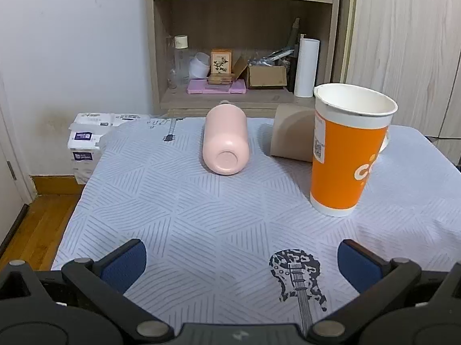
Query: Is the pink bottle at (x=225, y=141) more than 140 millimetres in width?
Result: no
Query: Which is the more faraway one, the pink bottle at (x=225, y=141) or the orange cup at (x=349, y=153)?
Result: the pink bottle
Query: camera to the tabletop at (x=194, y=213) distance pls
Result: roughly 323 millimetres
